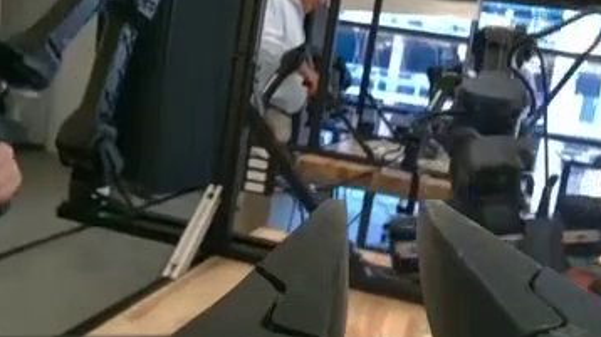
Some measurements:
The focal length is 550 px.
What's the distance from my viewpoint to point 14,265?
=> I'd say 274.6 cm.
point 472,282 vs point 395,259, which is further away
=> point 395,259
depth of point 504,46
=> Looks like 66.8 cm.
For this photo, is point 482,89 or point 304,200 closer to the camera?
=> Point 482,89 is closest.
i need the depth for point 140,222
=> Approximately 89.8 cm.
